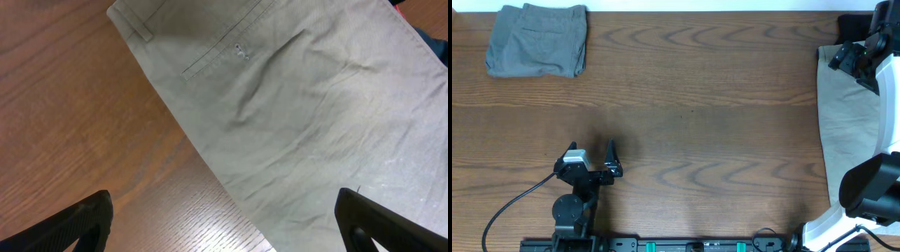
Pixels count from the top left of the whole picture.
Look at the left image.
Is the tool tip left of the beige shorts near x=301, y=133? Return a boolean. true
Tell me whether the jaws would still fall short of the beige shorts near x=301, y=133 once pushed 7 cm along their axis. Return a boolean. true
